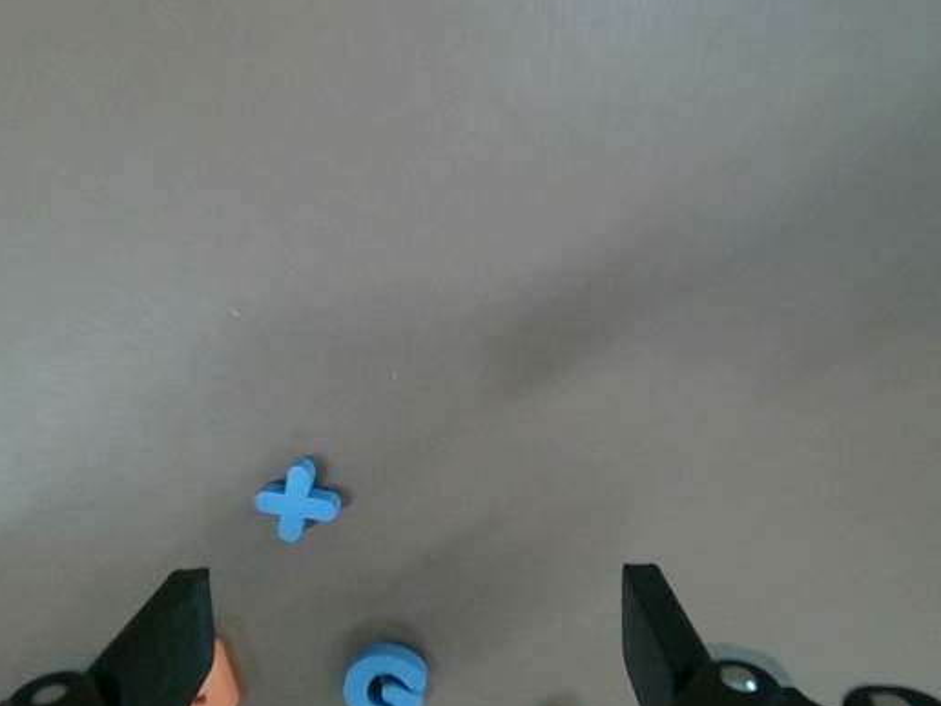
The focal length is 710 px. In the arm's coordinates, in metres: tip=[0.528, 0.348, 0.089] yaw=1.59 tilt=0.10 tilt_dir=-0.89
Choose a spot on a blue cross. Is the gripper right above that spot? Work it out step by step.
Blue cross: pixel (290, 498)
Spot straight below the gripper: (451, 440)
Error right in the image ≈ -0.058 m
Error up in the image ≈ -0.020 m
Image right, in the arm's axes = (cos(yaw), sin(yaw)) = (cos(1.59), sin(1.59)) = (-0.019, 1.000)
Image up, in the arm's axes = (-sin(yaw), cos(yaw)) = (-1.000, -0.019)
Move = error right × image right + error up × image up = -0.058 × (-0.019, 1.000) + (-0.020) × (-1.000, -0.019) = (0.021, -0.058) m
Goal = tip + move = (0.528, 0.348) + (0.021, -0.058) = (0.549, 0.290) m
Distance to move = √(0.021² + (-0.058)²) = 0.062 m
Lined up (within 0.02 m)? 0.062 ≥ 0.02, so no
